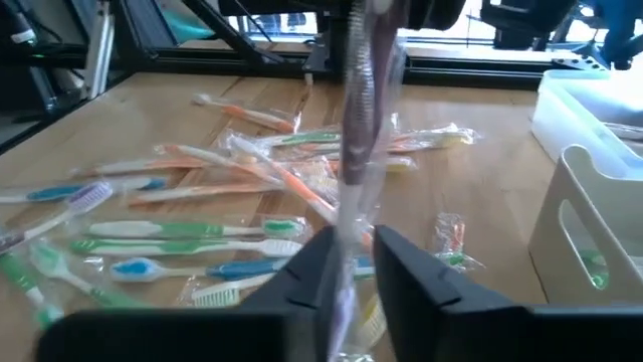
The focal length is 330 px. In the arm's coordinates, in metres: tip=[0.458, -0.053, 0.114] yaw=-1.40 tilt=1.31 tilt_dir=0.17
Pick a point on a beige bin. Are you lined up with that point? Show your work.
Beige bin: at (590, 217)
Spot straight below the gripper: below the image
Gap right in the image ≈ 0.130 m
Gap up in the image ≈ 0.052 m
Image right, in the arm's axes = (cos(yaw), sin(yaw)) = (cos(-1.40), sin(-1.40)) = (0.170, -0.985)
Image up, in the arm's axes = (-sin(yaw), cos(yaw)) = (0.985, 0.170)
Move = gap right * image right + gap up * image up = 0.130 * (0.170, -0.985) + 0.052 * (0.985, 0.170) = (0.073, -0.119) m
Goal = tip + move = (0.458, -0.053) + (0.073, -0.119) = (0.531, -0.172) m
Distance to move = sqrt(0.073^2 + (-0.119)^2) = 0.140 m
Lined up (within 0.02 m)? 0.140 >= 0.02, so no
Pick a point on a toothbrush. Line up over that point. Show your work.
Toothbrush: at (275, 247)
Spot straight below the gripper: below the image
Gap right in the image ≈ -0.051 m
Gap up in the image ≈ 0.089 m
Image right, in the arm's axes = (cos(yaw), sin(yaw)) = (cos(-1.40), sin(-1.40)) = (0.170, -0.985)
Image up, in the arm's axes = (-sin(yaw), cos(yaw)) = (0.985, 0.170)
Move = gap right * image right + gap up * image up = -0.051 * (0.170, -0.985) + 0.089 * (0.985, 0.170) = (0.079, 0.065) m
Goal = tip + move = (0.458, -0.053) + (0.079, 0.065) = (0.537, 0.012) m
Distance to move = sqrt(0.079^2 + 0.065^2) = 0.102 m
Lined up before moving (within 0.02 m)? 0.102 >= 0.02, so no
